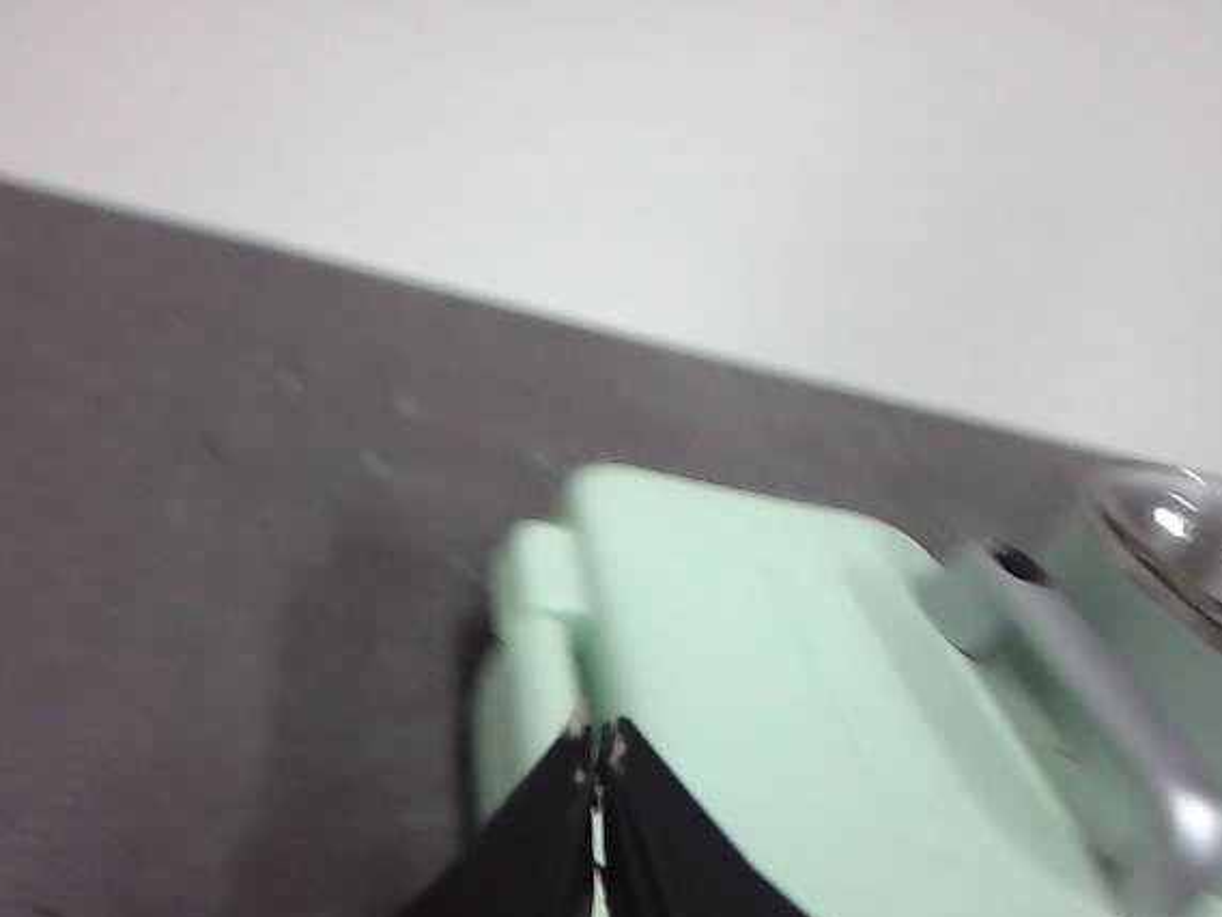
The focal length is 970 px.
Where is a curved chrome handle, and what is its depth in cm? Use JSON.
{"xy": [992, 597], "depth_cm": 33.4}
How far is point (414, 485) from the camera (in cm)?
48.7
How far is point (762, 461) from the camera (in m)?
0.650
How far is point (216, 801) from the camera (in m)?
0.306
